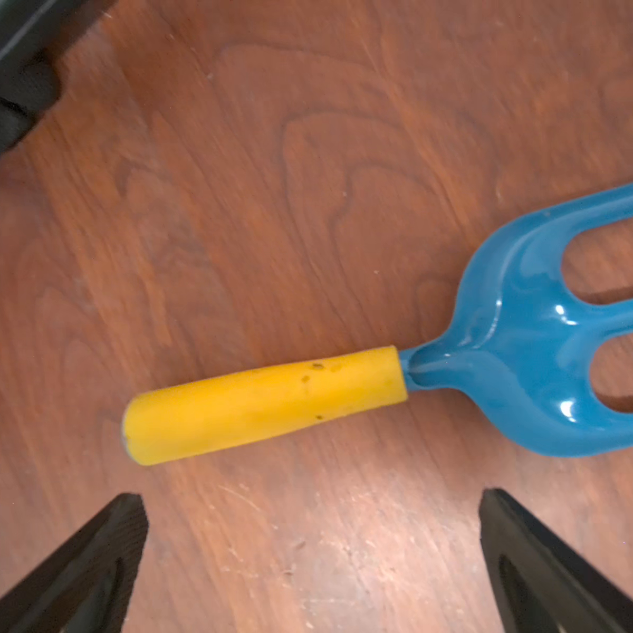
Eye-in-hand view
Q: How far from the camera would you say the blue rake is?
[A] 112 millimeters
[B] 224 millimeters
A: [A]
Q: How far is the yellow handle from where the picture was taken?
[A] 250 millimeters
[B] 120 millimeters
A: [B]
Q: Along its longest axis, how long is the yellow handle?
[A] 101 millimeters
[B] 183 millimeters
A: [A]
